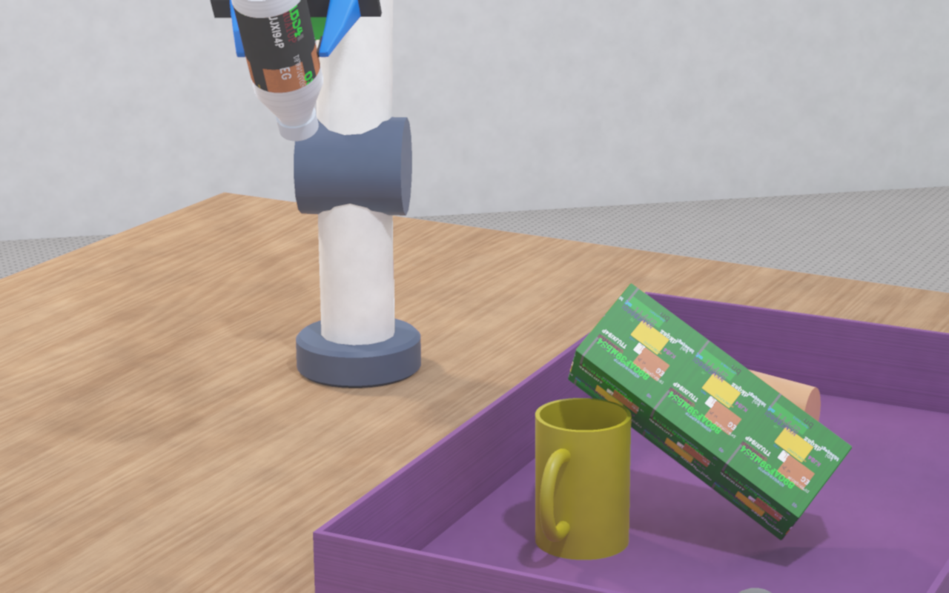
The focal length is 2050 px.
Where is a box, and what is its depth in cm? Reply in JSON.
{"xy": [708, 411], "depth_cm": 148.7}
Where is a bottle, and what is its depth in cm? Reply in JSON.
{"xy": [282, 61], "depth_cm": 145.5}
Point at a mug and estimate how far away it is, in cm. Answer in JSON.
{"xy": [582, 478], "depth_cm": 148.6}
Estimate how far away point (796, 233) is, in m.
4.935
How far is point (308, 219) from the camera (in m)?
2.426
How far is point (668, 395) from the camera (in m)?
1.490
